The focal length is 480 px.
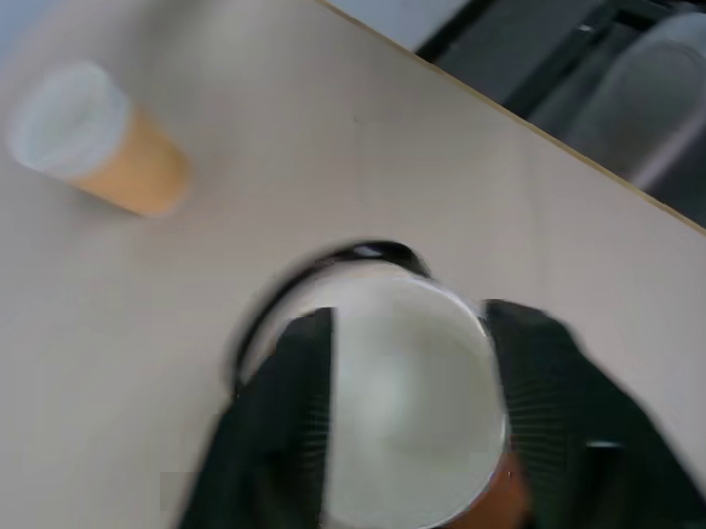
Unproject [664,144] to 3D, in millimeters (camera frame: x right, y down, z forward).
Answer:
(229, -88, 346)

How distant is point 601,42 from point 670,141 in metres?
0.69

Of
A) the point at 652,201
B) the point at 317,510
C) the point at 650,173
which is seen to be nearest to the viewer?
the point at 317,510

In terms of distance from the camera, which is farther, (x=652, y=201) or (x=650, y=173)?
(x=650, y=173)

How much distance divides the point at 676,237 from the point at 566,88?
2.599ft

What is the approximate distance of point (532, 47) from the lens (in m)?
0.90

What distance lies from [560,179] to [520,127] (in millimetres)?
37

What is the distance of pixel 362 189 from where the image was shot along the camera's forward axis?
270mm

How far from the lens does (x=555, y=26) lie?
0.90 metres

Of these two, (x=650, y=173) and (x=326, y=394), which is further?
(x=650, y=173)

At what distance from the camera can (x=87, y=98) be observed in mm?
272

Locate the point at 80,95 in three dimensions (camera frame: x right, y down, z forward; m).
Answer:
(-0.158, -0.099, 0.274)

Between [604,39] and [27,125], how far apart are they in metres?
0.98

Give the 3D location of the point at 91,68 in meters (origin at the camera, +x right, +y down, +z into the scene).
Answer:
(-0.151, -0.113, 0.271)

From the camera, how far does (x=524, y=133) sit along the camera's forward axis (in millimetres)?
252

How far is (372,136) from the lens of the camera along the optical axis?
0.28 m

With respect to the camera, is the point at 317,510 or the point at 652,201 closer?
the point at 317,510

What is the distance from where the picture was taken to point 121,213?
1.078 ft

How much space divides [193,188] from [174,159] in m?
0.02

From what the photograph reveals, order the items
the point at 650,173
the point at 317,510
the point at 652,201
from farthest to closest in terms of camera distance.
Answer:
the point at 650,173
the point at 652,201
the point at 317,510

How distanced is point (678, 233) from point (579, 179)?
1.97 inches

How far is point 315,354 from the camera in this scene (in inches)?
3.28

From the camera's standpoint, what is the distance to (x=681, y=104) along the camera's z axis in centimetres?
32.9
